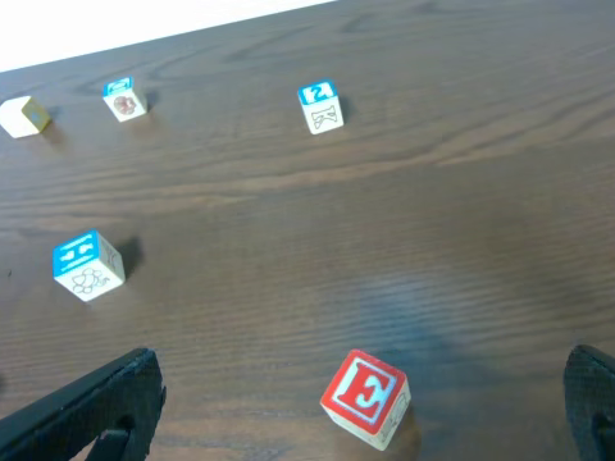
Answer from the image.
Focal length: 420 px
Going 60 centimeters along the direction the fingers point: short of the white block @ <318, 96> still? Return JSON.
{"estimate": false}
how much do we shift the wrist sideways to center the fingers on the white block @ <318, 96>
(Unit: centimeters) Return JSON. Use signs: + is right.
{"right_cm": -3.3}
